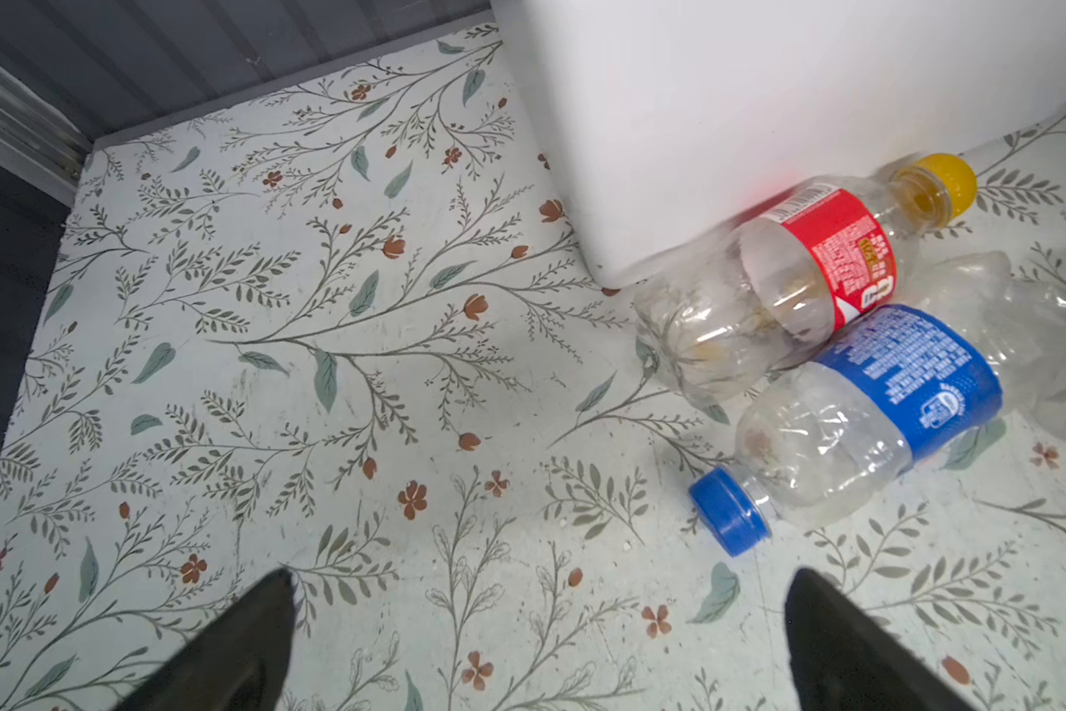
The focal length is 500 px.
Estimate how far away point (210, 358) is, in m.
0.320
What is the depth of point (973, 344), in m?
0.183
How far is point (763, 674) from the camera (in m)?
0.202
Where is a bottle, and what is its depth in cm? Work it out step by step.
Location: (744, 308)
Edge pixels: (654, 355), (974, 176)
Apparent size = √((974 - 654)² + (355 - 176)²) = 367 px
Actual size ≈ 16.1 cm
Distance = focal length · actual size / apparent size = 500 · 16.1 / 367 = 21.9 cm
